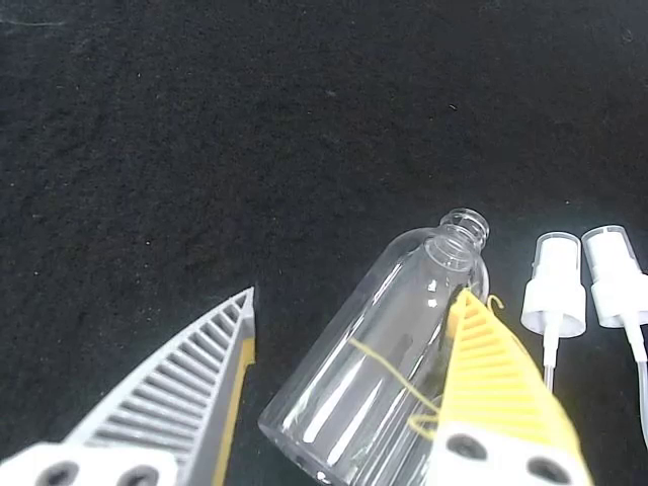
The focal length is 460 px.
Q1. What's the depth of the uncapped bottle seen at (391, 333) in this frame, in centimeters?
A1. The distance between the lens and the uncapped bottle seen at (391, 333) is 16.4 cm.

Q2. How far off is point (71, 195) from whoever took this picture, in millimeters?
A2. Measured from the camera, point (71, 195) is 192 mm away.

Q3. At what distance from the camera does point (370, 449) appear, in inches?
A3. The range from the camera to point (370, 449) is 5.7 in.

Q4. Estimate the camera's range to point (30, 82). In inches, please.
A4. Looking through the camera, point (30, 82) is about 8.5 in away.

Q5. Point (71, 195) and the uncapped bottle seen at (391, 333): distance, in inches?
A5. The straight-line distance between point (71, 195) and the uncapped bottle seen at (391, 333) is 5.6 in.

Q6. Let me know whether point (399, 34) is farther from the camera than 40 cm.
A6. no

